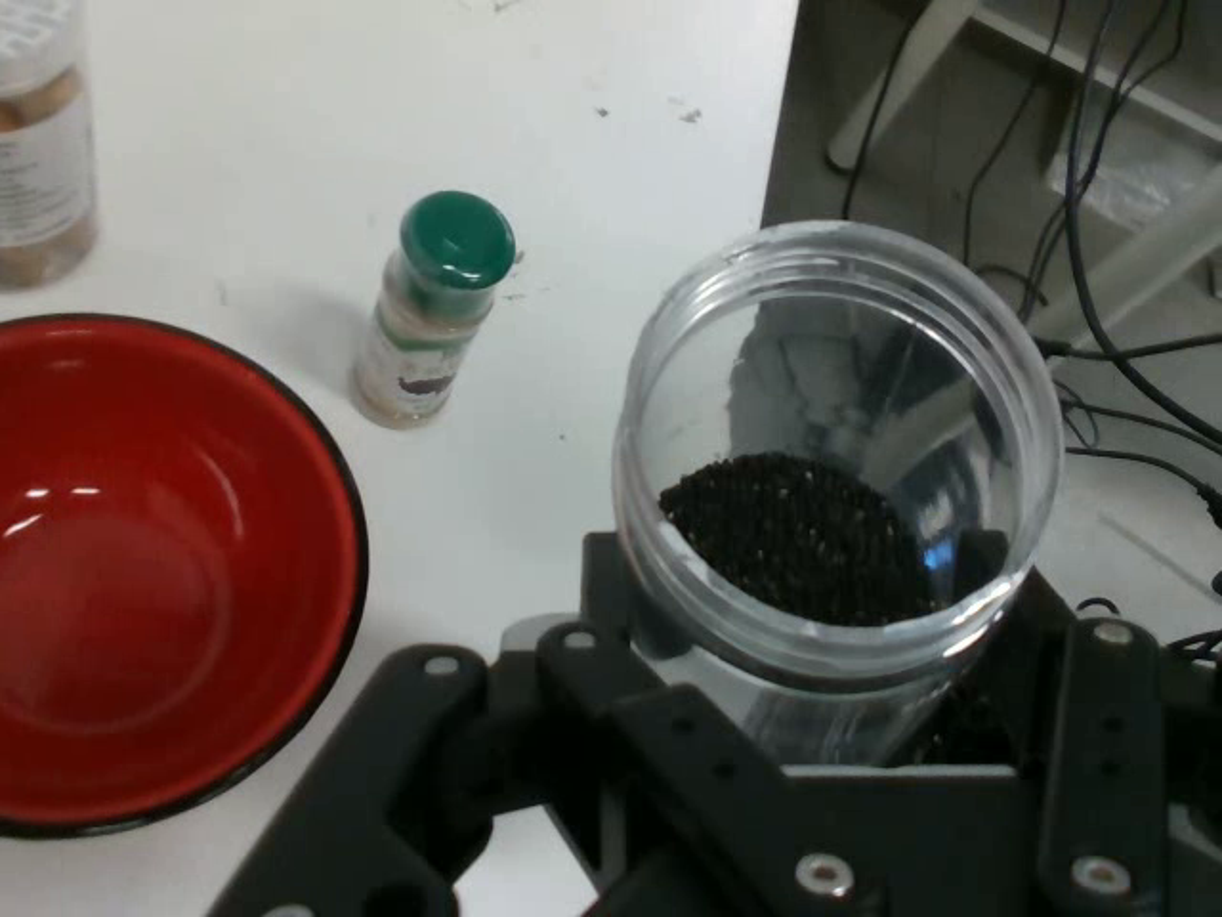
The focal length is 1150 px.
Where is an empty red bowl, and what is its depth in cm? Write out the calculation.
Position in the image: (134, 574)
Edges: (185, 333), (185, 809)
Size in the image = 809 - 333 = 476 px
True size ≈ 14.4 cm
Depth = focal length · true size / size in the image = 1150 · 14.4 / 476 = 34.8 cm
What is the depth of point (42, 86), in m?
0.334
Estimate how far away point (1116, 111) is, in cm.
138.5
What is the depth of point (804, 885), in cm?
9.2
